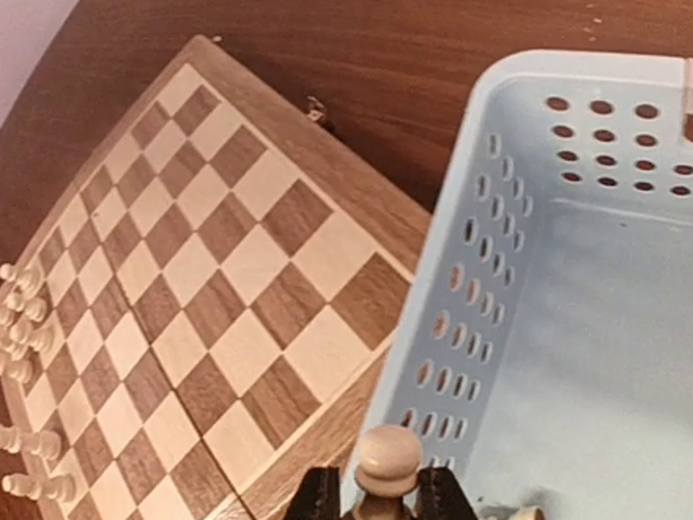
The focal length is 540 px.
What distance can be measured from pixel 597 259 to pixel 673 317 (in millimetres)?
40

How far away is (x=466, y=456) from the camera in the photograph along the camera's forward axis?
19.6 cm

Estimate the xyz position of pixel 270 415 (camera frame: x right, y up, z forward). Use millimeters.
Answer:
(-33, -66, 221)

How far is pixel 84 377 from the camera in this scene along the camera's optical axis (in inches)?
11.29

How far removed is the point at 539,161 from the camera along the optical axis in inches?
7.48

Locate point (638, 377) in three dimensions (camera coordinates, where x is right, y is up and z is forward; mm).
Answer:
(109, -47, 178)

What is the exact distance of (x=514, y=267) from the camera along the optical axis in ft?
0.65

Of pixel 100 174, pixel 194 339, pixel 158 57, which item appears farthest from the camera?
pixel 158 57

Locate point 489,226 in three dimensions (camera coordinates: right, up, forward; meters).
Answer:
(0.046, 0.011, 0.170)

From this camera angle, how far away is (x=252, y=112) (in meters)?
0.29

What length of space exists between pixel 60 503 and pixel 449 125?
0.31 metres

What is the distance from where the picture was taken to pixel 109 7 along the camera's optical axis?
522mm

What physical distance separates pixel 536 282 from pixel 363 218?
0.08m

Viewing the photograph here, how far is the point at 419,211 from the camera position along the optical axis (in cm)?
22.1

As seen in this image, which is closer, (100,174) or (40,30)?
(100,174)

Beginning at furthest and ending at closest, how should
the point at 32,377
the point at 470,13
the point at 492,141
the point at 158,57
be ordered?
the point at 158,57, the point at 32,377, the point at 470,13, the point at 492,141

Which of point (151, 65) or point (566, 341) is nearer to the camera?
point (566, 341)

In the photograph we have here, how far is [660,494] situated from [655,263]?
3.53 inches

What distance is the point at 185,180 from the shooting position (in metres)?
0.30

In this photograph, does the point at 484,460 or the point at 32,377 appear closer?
the point at 484,460

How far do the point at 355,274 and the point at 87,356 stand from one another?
17.9 cm

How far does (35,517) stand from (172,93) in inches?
12.47

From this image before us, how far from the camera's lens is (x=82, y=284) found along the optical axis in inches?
12.41
